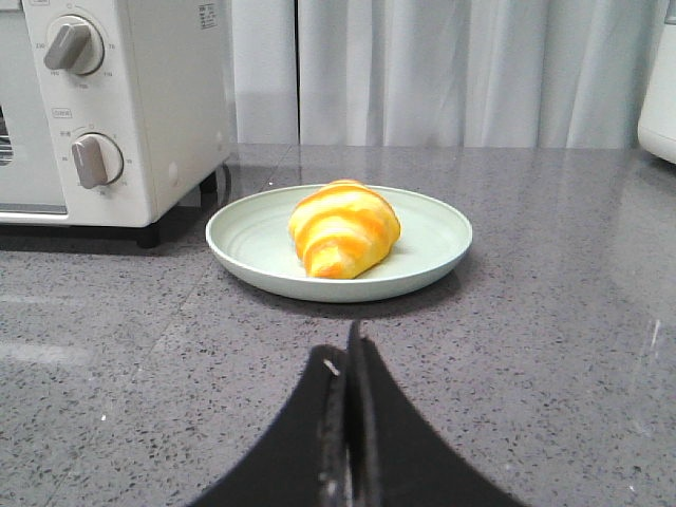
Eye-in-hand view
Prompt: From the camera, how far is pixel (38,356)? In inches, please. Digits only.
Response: 11.2

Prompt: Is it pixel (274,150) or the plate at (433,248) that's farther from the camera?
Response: pixel (274,150)

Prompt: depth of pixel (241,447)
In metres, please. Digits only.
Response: 0.225

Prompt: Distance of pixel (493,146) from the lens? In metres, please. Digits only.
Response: 0.743

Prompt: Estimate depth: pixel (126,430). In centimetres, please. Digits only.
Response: 23.4

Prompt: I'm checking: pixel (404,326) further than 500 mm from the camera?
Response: No

